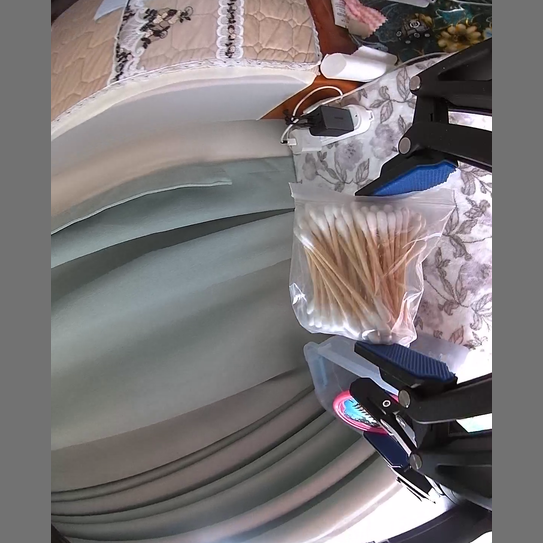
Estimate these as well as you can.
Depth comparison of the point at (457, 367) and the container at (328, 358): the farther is the container at (328, 358).
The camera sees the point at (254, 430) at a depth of 488 millimetres.
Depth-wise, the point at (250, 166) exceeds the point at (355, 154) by 103 millimetres.
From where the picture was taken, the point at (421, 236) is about 96 millimetres away.
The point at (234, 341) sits 454 millimetres from the camera.
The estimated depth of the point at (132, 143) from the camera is 315 millimetres.
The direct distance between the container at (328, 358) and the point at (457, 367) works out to 225 millimetres.
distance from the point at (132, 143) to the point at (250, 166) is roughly 252 millimetres
